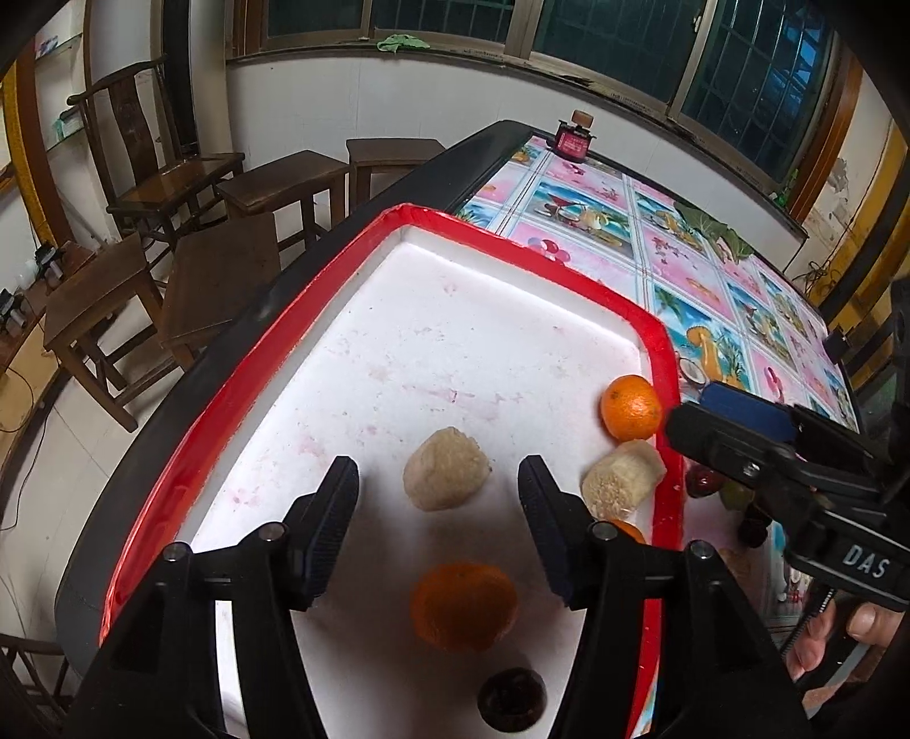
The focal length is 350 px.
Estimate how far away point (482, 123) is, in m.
1.09
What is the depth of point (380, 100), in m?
1.10
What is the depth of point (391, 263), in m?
0.22
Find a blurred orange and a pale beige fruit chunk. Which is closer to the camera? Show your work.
Blurred orange: pixel (464, 606), depth ≈ 9.2 cm
Pale beige fruit chunk: pixel (444, 478), depth ≈ 12.3 cm
Depths: 9.2 < 12.3
Closer: blurred orange
